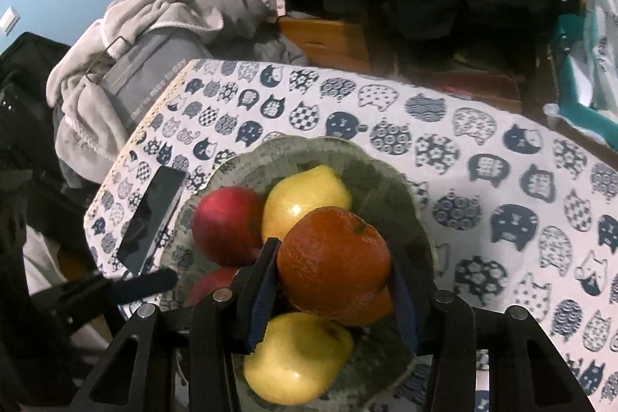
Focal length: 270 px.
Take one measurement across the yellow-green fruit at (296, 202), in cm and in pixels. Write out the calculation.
True size ≈ 7.2 cm
Edge pixels: (262, 218), (342, 182)
Apparent size = √((342 − 262)² + (218 − 182)²) = 88 px
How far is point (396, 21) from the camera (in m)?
0.390
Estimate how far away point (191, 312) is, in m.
0.070
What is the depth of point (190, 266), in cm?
25.8
